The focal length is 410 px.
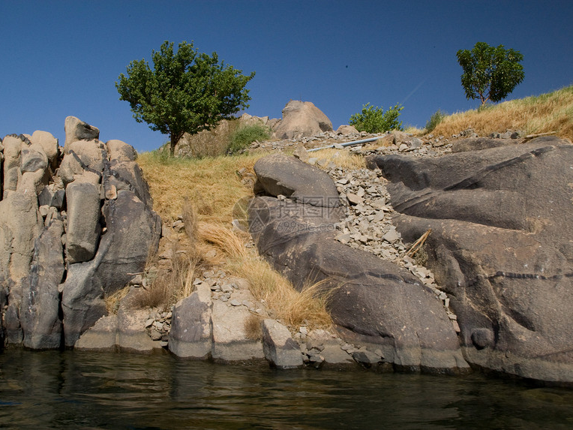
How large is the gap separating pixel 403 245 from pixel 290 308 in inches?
91.2

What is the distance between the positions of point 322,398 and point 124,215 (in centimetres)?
497

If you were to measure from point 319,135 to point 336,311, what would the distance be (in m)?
10.5

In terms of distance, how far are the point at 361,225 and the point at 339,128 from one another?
44.3 feet

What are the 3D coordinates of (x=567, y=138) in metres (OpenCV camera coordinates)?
(6.19, -1.69, 8.96)

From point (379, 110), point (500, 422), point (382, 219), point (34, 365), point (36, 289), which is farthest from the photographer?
point (379, 110)

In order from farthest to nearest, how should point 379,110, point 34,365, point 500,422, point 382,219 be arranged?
point 379,110 → point 382,219 → point 34,365 → point 500,422

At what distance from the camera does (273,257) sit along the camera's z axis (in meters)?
7.56

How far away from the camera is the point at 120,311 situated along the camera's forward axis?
21.6 feet

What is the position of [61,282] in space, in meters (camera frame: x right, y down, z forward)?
(-3.68, 1.10, 6.72)

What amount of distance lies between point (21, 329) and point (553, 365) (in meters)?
7.48

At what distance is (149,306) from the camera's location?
672 centimetres

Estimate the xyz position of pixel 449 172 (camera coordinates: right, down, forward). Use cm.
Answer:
(305, -80, 762)

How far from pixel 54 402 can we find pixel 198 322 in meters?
2.26

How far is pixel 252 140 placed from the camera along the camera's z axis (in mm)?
16060

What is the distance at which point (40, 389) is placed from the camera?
4498 millimetres

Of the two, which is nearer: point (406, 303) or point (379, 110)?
point (406, 303)

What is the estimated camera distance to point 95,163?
8.34 m

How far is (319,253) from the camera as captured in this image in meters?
6.87

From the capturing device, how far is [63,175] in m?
8.01

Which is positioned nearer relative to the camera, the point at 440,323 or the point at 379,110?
the point at 440,323

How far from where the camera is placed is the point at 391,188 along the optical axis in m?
8.59
